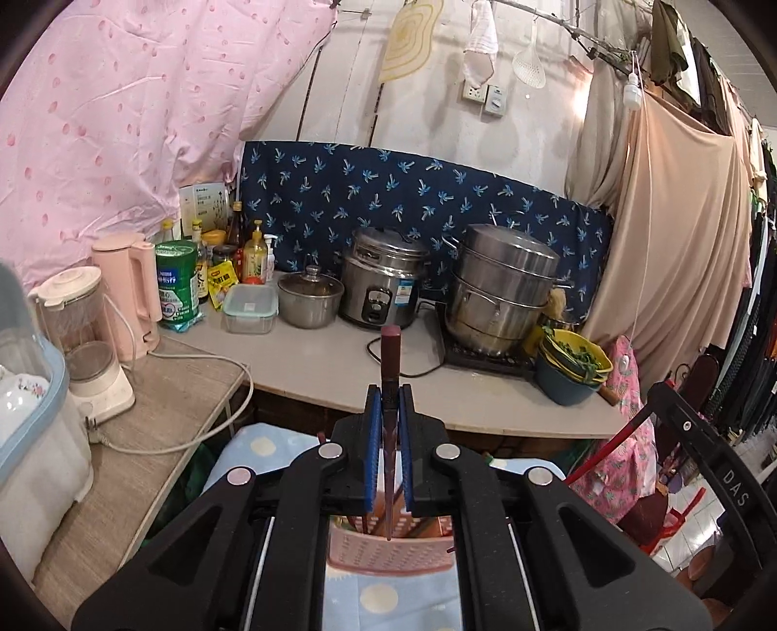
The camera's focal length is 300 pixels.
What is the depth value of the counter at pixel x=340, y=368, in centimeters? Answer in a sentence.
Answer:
From where the picture was taken, the counter at pixel x=340, y=368 is about 67.9 centimeters away.
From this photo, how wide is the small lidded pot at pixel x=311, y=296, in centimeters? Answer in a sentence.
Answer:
In reality, the small lidded pot at pixel x=311, y=296 is 17.3 centimeters wide.
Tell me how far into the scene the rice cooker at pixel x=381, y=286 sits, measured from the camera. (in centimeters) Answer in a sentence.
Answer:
Relative to the camera, the rice cooker at pixel x=381, y=286 sits at a depth of 80.0 centimeters.
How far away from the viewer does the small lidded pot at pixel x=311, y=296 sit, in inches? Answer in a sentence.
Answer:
The depth of the small lidded pot at pixel x=311, y=296 is 29.9 inches.
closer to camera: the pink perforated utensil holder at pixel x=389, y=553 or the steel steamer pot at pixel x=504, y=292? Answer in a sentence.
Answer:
From the camera's viewpoint, the closer of the pink perforated utensil holder at pixel x=389, y=553 and the steel steamer pot at pixel x=504, y=292 is the pink perforated utensil holder.
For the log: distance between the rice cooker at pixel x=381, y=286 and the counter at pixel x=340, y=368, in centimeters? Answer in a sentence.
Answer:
The rice cooker at pixel x=381, y=286 and the counter at pixel x=340, y=368 sit about 25.3 centimeters from each other.
